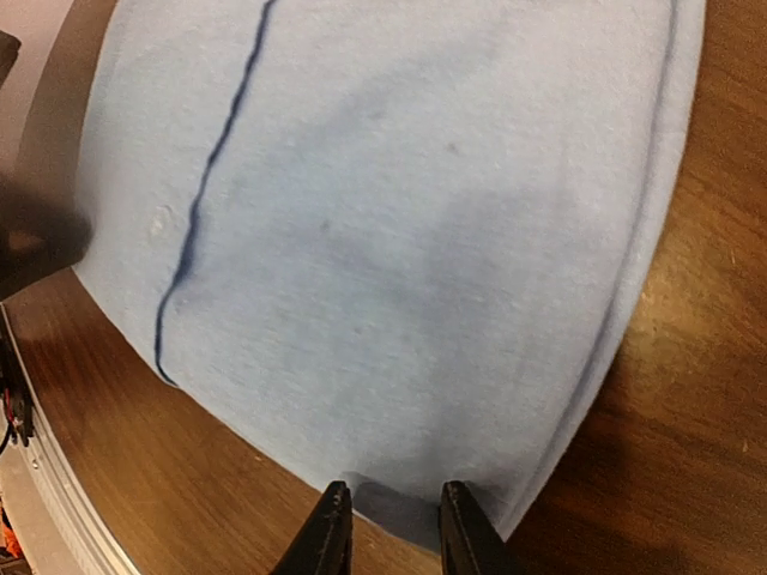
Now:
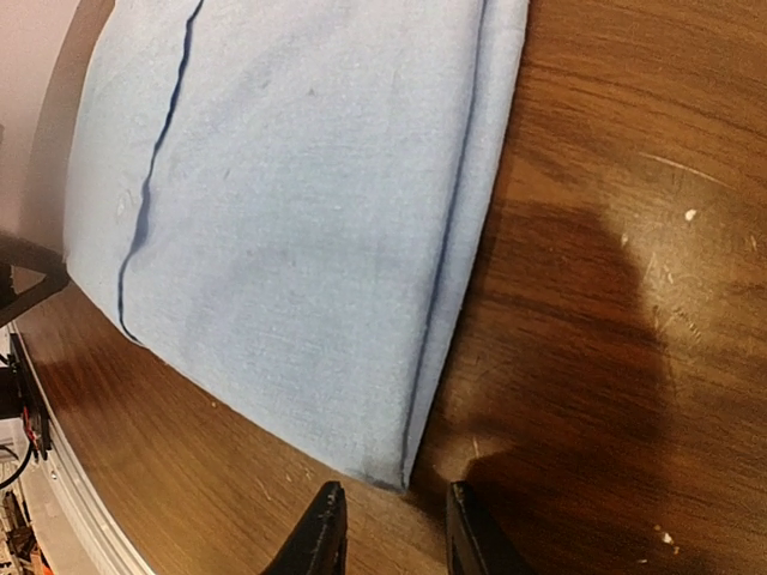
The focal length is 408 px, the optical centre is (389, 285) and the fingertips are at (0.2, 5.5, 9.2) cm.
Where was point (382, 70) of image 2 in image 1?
[547, 146]
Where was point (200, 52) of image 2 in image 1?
[280, 49]
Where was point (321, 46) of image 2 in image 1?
[459, 86]
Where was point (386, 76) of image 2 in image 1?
[552, 155]
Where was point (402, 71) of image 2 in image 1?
[569, 154]
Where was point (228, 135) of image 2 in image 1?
[319, 169]
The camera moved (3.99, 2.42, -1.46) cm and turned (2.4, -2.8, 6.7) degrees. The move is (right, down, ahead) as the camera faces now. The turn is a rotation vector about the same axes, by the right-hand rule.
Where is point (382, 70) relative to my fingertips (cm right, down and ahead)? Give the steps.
Match in image 1: (547, 146)
Lens distortion: too large to triangulate
Depth ≈ 9.8 cm
Right of the camera ≈ -0.2 cm
Down from the camera ≈ -5.7 cm
From the fingertips = (right, down, depth) − fingertips = (-0.2, -5.7, 9.8) − (0.2, 5.5, 9.2) = (-0.4, -11.2, 0.6) cm
Between the fingers? no
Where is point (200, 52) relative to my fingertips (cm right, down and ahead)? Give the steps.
Match in image 1: (280, 49)
Lens distortion: too large to triangulate
Depth ≈ 14.1 cm
Right of the camera ≈ -8.1 cm
Down from the camera ≈ -10.0 cm
From the fingertips = (right, down, depth) − fingertips = (-8.1, -10.0, 14.1) − (0.2, 5.5, 9.2) = (-8.3, -15.5, 4.9) cm
Between the fingers? no
